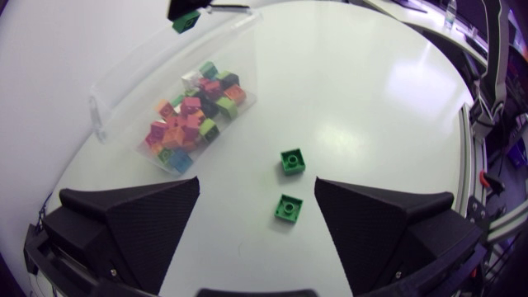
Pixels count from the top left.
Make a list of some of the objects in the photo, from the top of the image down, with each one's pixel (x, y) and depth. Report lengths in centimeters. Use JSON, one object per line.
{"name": "pink toy block", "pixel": [213, 91], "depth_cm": 26.6}
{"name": "orange toy block", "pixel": [234, 92], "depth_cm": 31.1}
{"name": "clear plastic container", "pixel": [167, 101], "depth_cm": 20.7}
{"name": "pink toy block", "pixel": [190, 106], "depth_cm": 24.6}
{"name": "pink toy block", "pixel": [164, 108], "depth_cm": 21.1}
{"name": "pink toy block", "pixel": [157, 129], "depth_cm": 22.2}
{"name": "pink toy block", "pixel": [191, 129], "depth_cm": 27.6}
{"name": "orange toy block", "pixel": [173, 138], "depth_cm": 25.4}
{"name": "orange toy block", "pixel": [188, 146], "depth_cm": 28.9}

